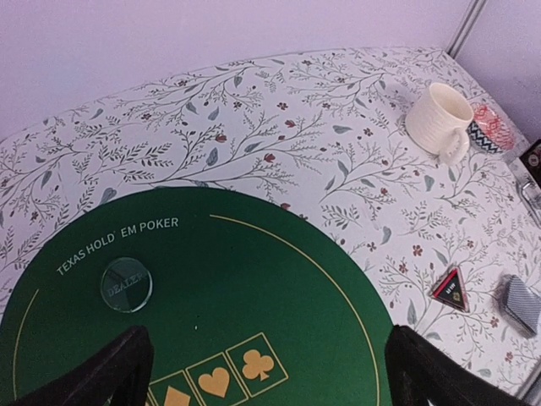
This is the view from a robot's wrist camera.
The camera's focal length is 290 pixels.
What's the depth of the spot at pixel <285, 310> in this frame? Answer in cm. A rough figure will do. Maybe 29 cm.
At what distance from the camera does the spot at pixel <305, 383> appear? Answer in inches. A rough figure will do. About 10 in from the camera.
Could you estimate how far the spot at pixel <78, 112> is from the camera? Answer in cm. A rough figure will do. Close to 40 cm.
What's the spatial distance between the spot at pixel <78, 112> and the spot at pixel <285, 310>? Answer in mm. Somewhere around 441 mm.
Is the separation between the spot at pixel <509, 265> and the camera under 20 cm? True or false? False
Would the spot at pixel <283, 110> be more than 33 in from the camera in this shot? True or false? False
